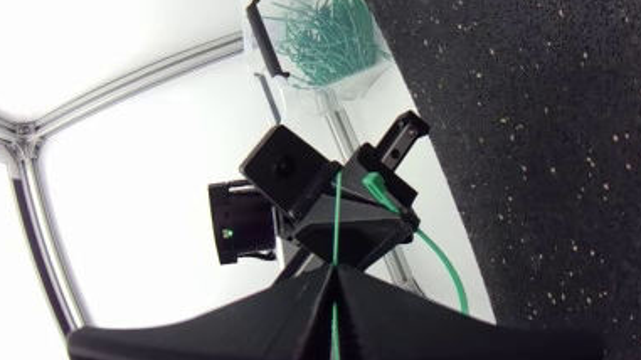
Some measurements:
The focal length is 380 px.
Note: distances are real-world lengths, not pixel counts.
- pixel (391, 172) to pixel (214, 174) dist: 658mm
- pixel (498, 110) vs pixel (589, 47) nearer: pixel (589, 47)
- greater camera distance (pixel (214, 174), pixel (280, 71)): pixel (214, 174)
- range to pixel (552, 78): 250mm
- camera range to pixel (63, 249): 758mm
